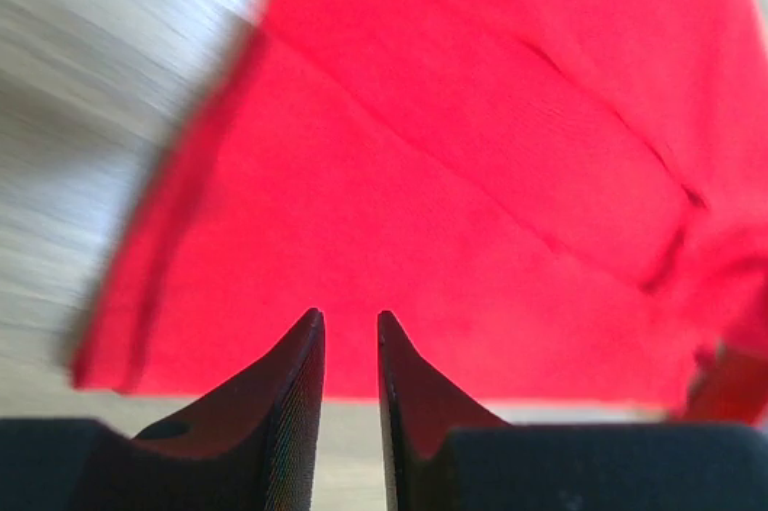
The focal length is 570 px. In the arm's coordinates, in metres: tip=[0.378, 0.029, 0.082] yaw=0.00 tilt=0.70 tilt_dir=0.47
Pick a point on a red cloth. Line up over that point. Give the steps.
Red cloth: pixel (498, 124)
Going straight down, the gripper lands at: (250, 231)
Offset right in the image ≈ 0.114 m
Offset up in the image ≈ 0.011 m
Image right, in the arm's axes = (cos(yaw), sin(yaw)) = (cos(0.00), sin(0.00)) = (1.000, 0.000)
Image up, in the arm's axes = (-sin(yaw), cos(yaw)) = (0.000, 1.000)
Move = offset right * image right + offset up * image up = 0.114 * (1.000, 0.000) + 0.011 * (0.000, 1.000) = (0.114, 0.011) m
Target = tip + move = (0.378, 0.029) + (0.114, 0.011) = (0.492, 0.040) m
Length of the move = sqrt(0.114^2 + 0.011^2) = 0.115 m
Already lined up (within 0.02 m)? 0.115 >= 0.02, so no
